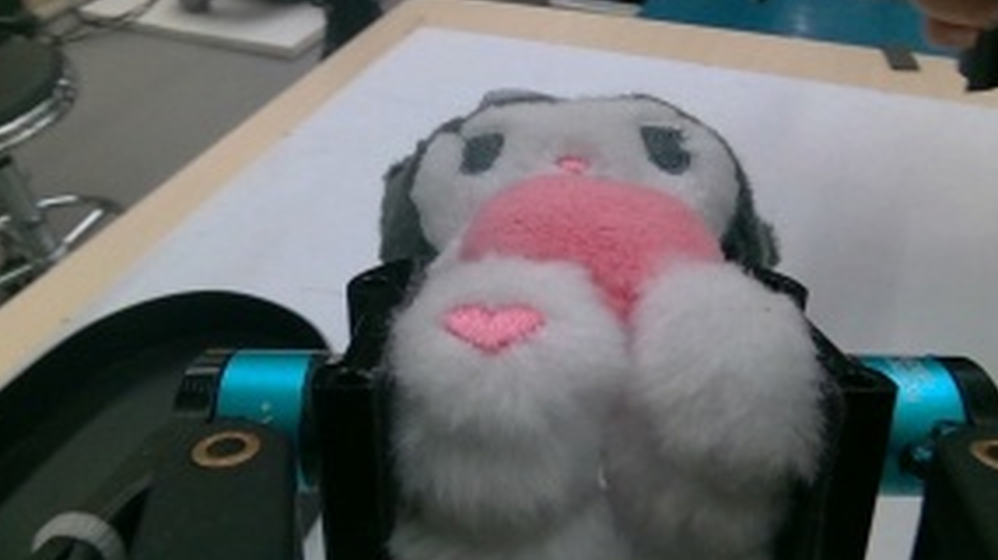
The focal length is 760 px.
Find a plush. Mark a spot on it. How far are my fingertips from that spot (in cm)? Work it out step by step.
Where the fingertips would meet: pixel (558, 332), depth ≈ 11.4 cm
Plush: pixel (611, 379), depth ≈ 6.6 cm
Ahead = object depth - fingertip depth = 6.6 - 11.4 = -4.8 cm
Right of the fingertips ≈ 0.1 cm
Down from the fingertips ≈ 0.1 cm
Straight-line distance = √(ahead² + right² + down²) = √((-4.8)² + 0.1² + 0.1²) = 4.8 cm
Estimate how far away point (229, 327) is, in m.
0.382
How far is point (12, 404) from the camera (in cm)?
33.6
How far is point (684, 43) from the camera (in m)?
0.628
